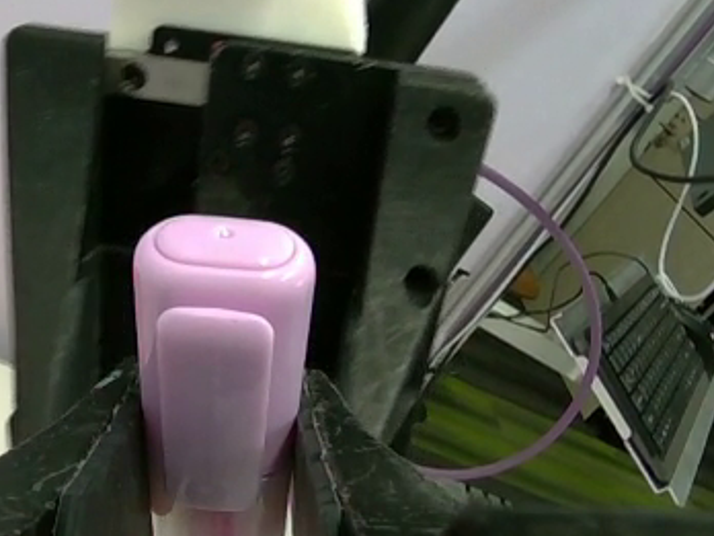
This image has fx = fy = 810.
Q1. Fingertips to the marker at <224, 284>, what's the distance? (Unit: cm) Roughly is fine. Say it as you would aloud.
A1. Five centimetres

